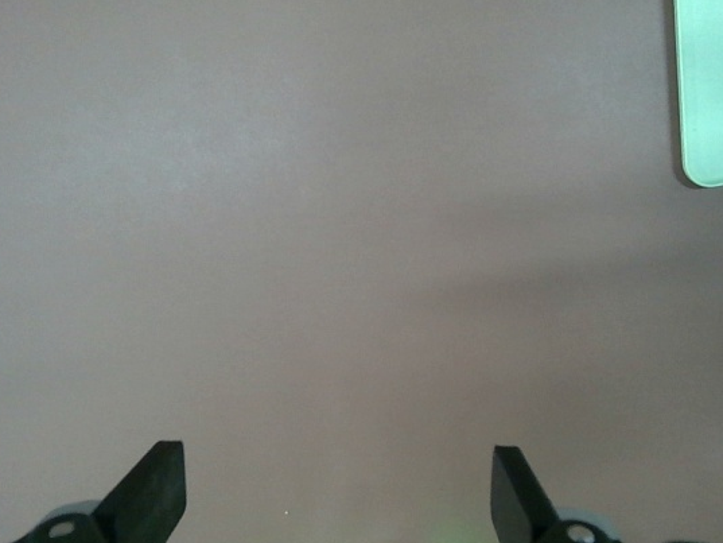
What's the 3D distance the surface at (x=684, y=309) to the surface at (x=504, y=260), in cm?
Approximately 24.4 cm.
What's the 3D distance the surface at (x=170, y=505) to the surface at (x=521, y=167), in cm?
Approximately 56.8 cm.
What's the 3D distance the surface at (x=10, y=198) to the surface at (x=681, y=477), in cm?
Approximately 93.8 cm.
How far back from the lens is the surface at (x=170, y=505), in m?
0.143 m.
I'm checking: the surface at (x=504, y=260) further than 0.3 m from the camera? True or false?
True
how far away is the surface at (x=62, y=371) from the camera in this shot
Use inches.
Roughly 26.5 in.
